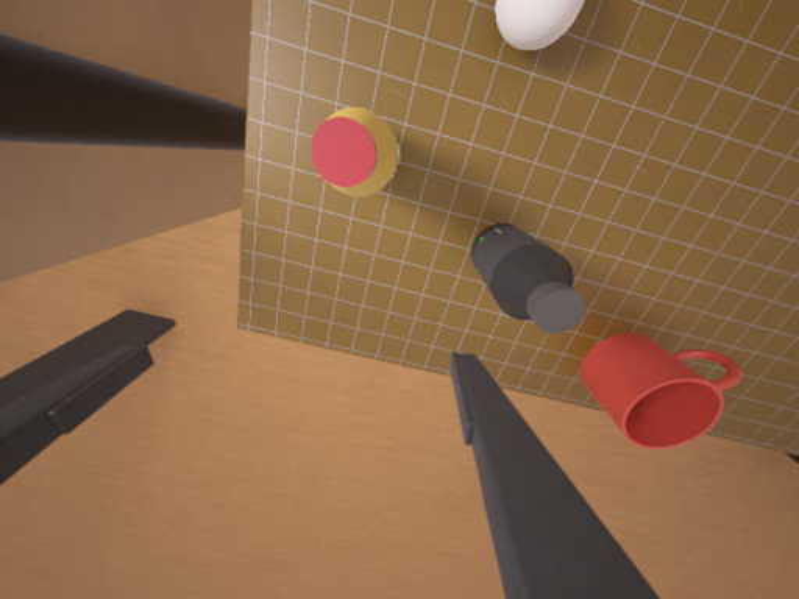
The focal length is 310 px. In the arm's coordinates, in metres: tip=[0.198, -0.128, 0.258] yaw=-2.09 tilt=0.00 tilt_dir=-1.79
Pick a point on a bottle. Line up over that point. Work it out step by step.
Bottle: at (355, 152)
Going straight down, the gripper lands at: (369, 226)
Gap right in the picture ≈ 0.011 m, after correcting for the viewing angle (in raw pixels, the point is left of the landing spot)
Gap up in the picture ≈ 0.065 m
Picture right, in the arm's axes = (cos(yaw), sin(yaw)) = (cos(-2.09), sin(-2.09)) = (-0.496, -0.868)
Picture up, in the arm's axes = (-sin(yaw), cos(yaw)) = (0.868, -0.496)
Move = gap right × picture right + gap up × picture up = 0.011 × (-0.496, -0.868) + 0.065 × (0.868, -0.496) = (0.051, -0.042) m
Goal = tip + move = (0.198, -0.128) + (0.051, -0.042) = (0.249, -0.170) m
Length of the move = √(0.051² + (-0.042)²) = 0.066 m
Lined up before moving (within 0.02 m)? 0.066 ≥ 0.02, so no
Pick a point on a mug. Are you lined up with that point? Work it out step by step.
Mug: at (664, 409)
Going straight down, the gripper lands at: (369, 226)
Gap right in the picture ≈ 0.325 m
Gap up in the picture ≈ -0.185 m
Picture right, in the arm's axes = (cos(yaw), sin(yaw)) = (cos(-2.09), sin(-2.09)) = (-0.496, -0.868)
Picture up, in the arm's axes = (-sin(yaw), cos(yaw)) = (0.868, -0.496)
Move = gap right × picture right + gap up × picture up = 0.325 × (-0.496, -0.868) + (-0.185) × (0.868, -0.496) = (-0.322, -0.190) m
Goal = tip + move = (0.198, -0.128) + (-0.322, -0.190) = (-0.124, -0.318) m
Length of the move = √((-0.322)² + (-0.190)²) = 0.374 m
Lined up (within 0.02 m)? 0.374 ≥ 0.02, so no
